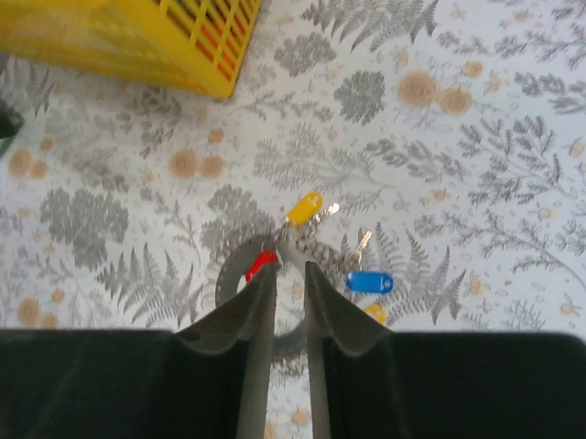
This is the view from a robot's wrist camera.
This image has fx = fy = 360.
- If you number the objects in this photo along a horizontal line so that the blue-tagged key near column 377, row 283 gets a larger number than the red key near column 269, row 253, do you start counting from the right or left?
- Left
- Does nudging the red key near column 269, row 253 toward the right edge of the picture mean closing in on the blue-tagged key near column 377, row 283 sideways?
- Yes
